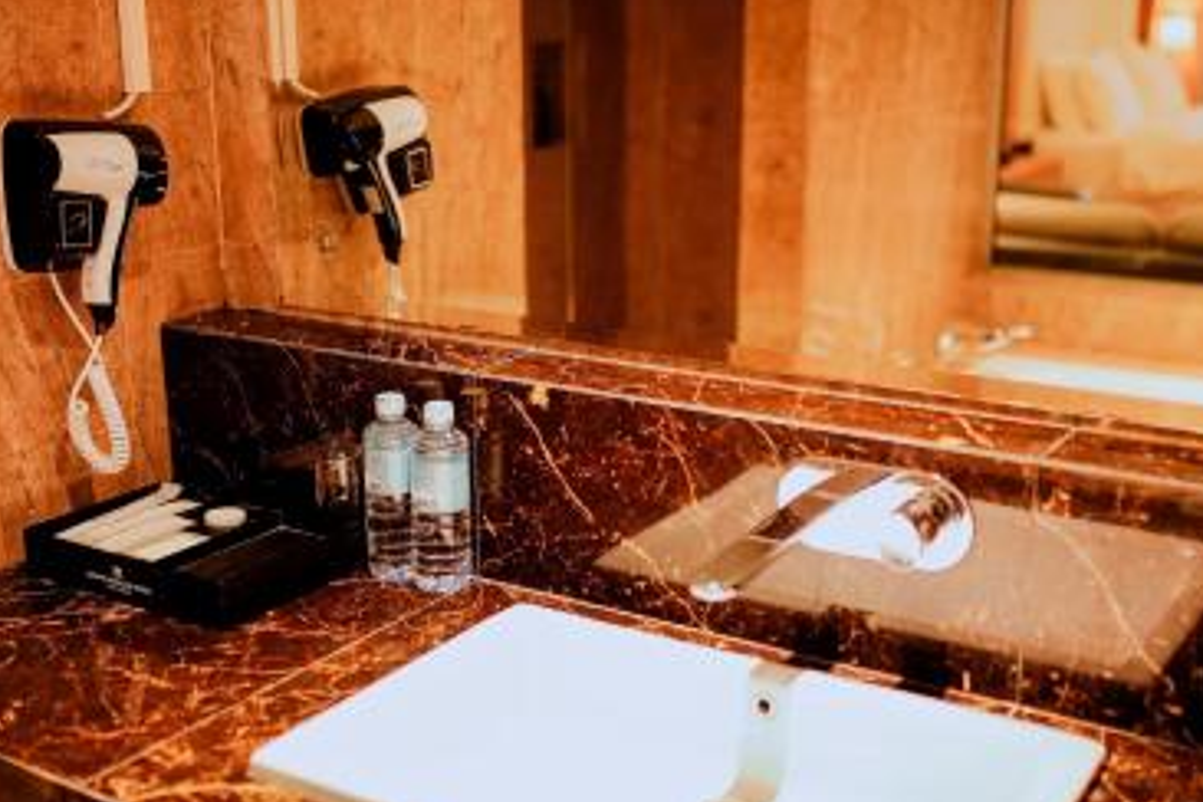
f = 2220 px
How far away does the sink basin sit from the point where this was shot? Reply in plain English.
That's 1.82 meters.
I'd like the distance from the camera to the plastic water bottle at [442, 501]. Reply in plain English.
Close to 2.04 meters.
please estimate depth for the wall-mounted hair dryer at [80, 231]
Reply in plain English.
That's 2.02 meters.
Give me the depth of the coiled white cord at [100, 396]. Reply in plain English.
Maybe 2.11 meters.
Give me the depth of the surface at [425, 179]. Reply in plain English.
Estimated at 2.26 meters.
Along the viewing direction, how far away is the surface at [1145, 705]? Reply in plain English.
1.76 meters from the camera.
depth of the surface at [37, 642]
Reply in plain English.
It's 1.95 meters away.
